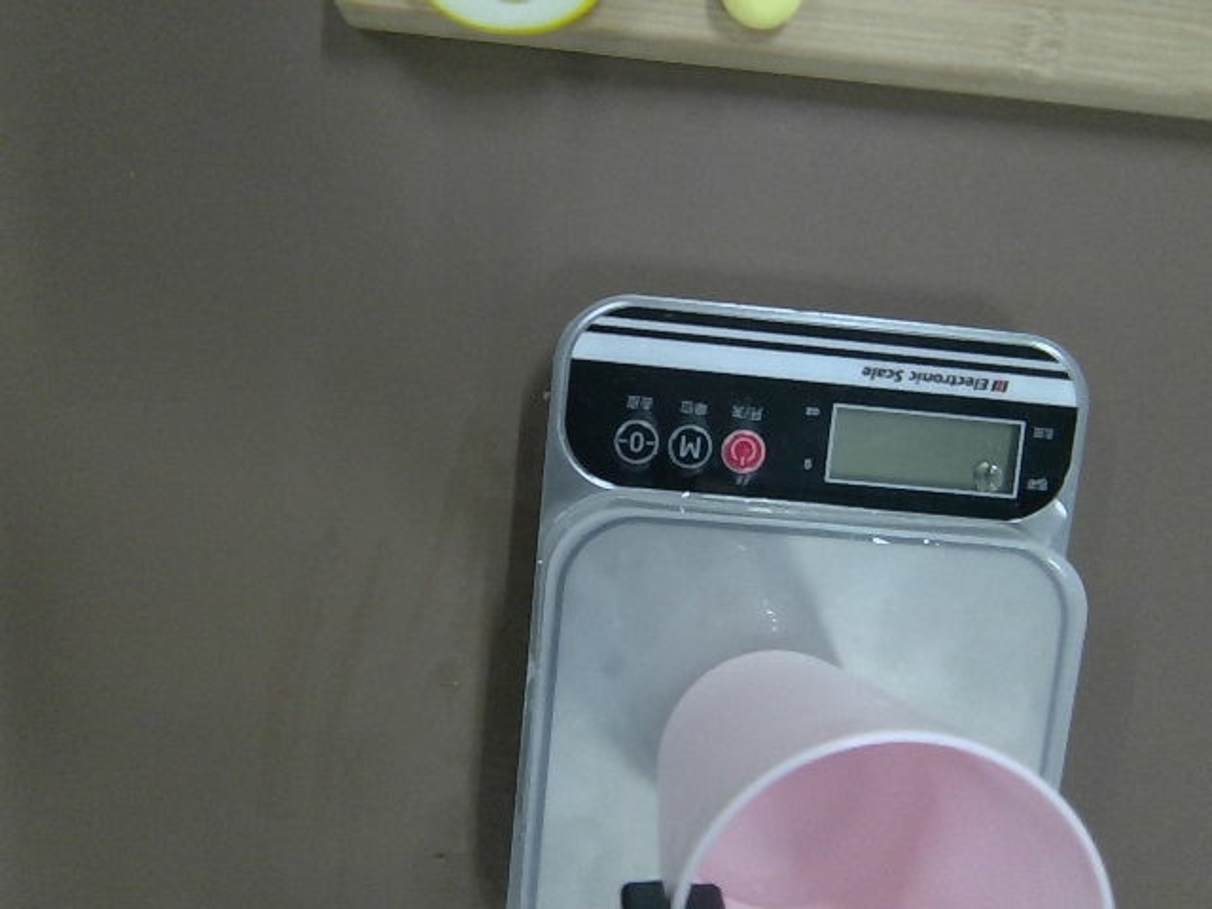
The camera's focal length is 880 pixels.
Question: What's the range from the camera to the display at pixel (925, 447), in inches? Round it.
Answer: The camera is 10 in from the display at pixel (925, 447).

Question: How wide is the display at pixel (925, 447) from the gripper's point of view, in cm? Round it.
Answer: Best guess: 2 cm.

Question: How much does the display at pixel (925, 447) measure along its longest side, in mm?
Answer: I'd say 54 mm.

